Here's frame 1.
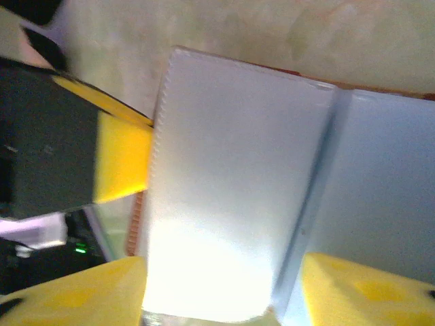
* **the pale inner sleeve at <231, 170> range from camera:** 10 cm
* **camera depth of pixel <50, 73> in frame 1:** 10 cm
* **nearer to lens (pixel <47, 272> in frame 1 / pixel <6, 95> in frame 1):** pixel <6, 95> in frame 1
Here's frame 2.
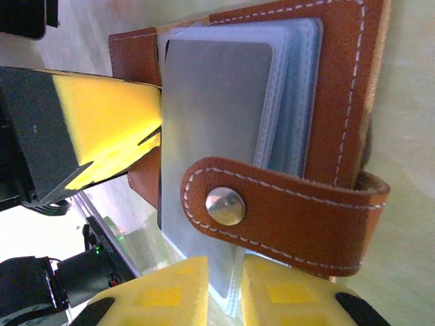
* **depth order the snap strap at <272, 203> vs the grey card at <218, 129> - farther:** the grey card
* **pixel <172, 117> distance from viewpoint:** 10 cm
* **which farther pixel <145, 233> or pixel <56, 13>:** pixel <145, 233>
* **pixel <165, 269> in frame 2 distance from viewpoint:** 8 cm
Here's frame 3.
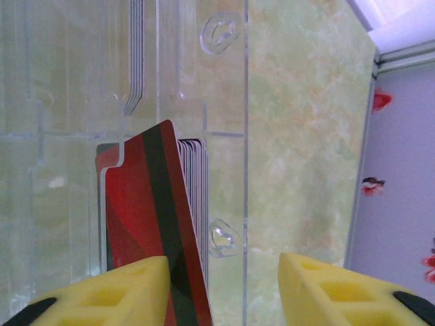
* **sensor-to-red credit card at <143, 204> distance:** 10 cm
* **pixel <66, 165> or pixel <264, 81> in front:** pixel <66, 165>
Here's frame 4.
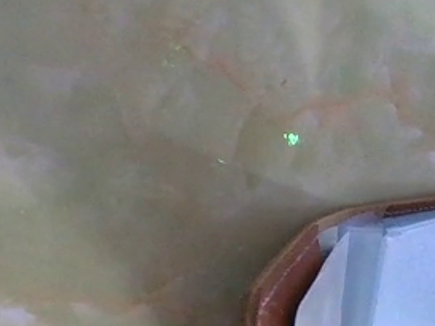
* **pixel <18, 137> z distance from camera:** 12 cm
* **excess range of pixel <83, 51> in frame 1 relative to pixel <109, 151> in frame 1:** 25 cm
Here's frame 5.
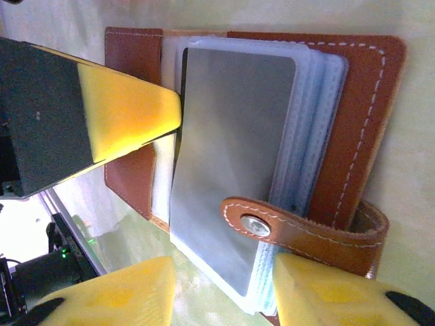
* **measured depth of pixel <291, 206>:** 8 cm
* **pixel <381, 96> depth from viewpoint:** 6 cm
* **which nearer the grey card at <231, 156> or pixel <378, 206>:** pixel <378, 206>
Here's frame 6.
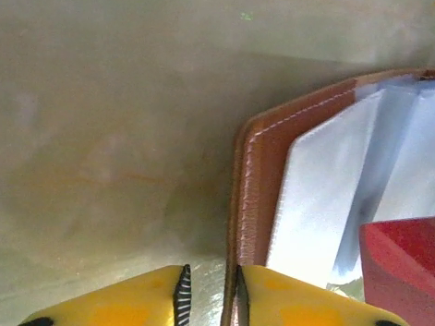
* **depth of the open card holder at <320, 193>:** 12 cm
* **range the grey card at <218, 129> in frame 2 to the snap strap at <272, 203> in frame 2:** 3 cm
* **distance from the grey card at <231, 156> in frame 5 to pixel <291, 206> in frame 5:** 3 cm
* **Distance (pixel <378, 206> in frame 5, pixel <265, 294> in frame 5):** 5 cm
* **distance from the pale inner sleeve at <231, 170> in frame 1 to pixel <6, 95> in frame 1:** 8 cm
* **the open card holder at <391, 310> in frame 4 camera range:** 18 cm
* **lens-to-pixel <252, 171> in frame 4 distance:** 16 cm
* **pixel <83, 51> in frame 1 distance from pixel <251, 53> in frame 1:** 31 cm
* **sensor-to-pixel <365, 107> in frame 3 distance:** 43 cm
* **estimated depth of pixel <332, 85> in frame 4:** 17 cm
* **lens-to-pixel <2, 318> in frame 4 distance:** 12 cm
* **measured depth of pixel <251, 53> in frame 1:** 13 cm
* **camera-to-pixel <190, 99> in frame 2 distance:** 9 cm
